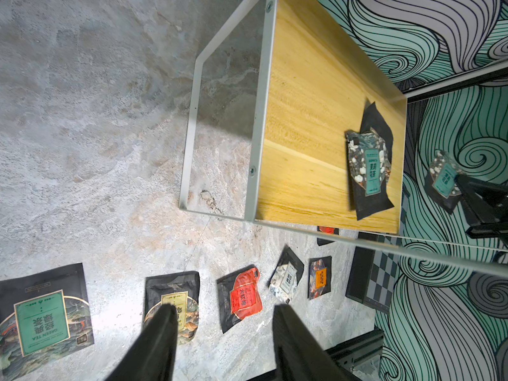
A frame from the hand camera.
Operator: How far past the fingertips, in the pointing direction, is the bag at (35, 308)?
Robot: 8.1 cm
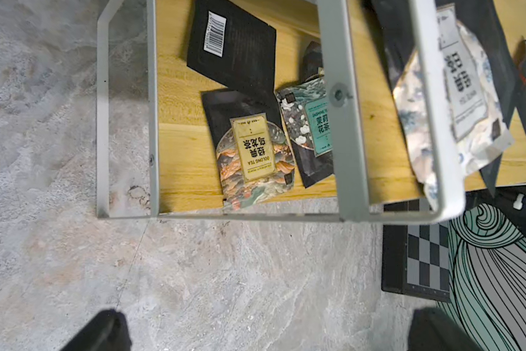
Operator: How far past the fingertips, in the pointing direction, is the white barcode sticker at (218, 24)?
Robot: 23.9 cm
